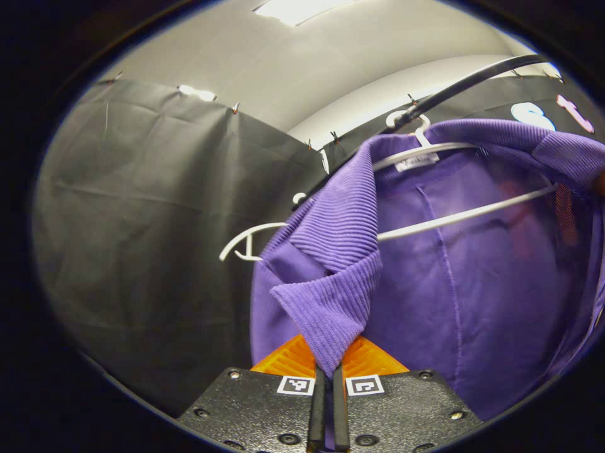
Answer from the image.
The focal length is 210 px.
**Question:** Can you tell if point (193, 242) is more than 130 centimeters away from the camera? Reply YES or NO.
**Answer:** NO

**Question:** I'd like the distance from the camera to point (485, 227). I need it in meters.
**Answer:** Estimated at 0.145 meters.

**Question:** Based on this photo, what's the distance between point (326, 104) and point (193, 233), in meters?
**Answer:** I'd say 2.561 meters.

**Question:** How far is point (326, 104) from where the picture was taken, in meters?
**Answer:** Approximately 2.206 meters.

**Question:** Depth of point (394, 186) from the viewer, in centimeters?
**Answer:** The camera is 21.1 centimeters from point (394, 186).

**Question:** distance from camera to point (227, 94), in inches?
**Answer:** Close to 70.2 inches.

